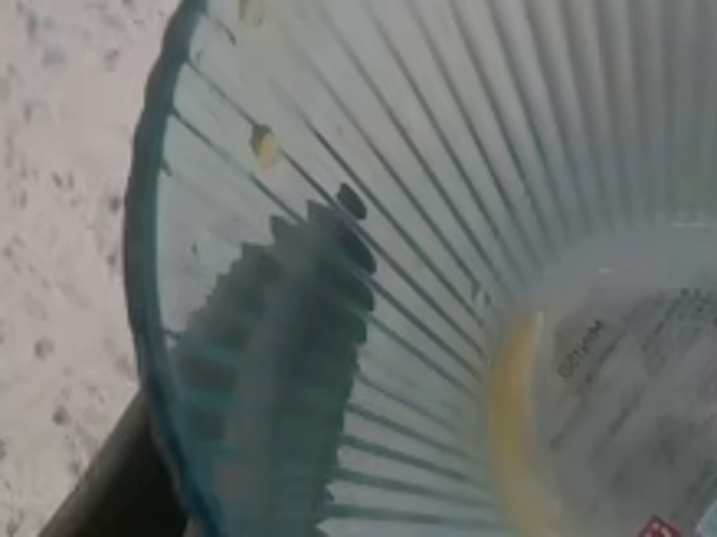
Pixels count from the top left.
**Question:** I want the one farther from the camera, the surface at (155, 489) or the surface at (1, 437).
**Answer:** The surface at (1, 437)

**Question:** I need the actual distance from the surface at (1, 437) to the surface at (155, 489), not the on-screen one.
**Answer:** About 14.4 centimeters

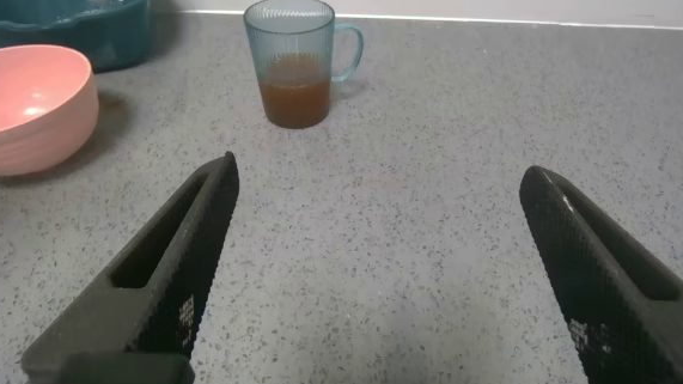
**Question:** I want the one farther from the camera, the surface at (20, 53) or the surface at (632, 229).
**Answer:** The surface at (20, 53)

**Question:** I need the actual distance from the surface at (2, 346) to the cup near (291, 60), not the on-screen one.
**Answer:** About 29.9 centimeters

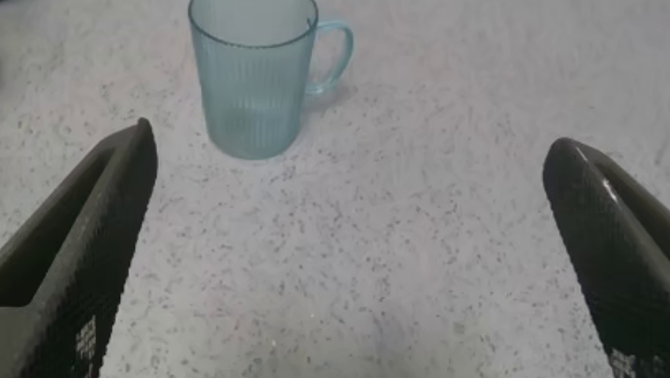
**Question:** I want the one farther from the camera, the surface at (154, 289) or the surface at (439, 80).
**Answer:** The surface at (439, 80)

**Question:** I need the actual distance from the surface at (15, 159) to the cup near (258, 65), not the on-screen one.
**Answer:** About 20.0 centimeters

